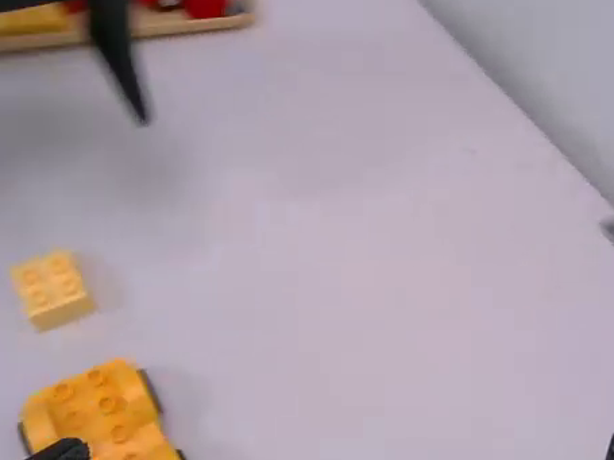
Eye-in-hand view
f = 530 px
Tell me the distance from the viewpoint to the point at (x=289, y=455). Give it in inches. 10.9 inches
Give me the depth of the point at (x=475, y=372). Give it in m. 0.322 meters
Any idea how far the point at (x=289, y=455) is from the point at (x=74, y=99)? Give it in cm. 31.6 centimeters
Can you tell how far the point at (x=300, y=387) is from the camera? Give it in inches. 11.9 inches
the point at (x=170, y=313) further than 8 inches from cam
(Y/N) Y
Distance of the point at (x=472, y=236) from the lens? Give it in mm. 395 millimeters
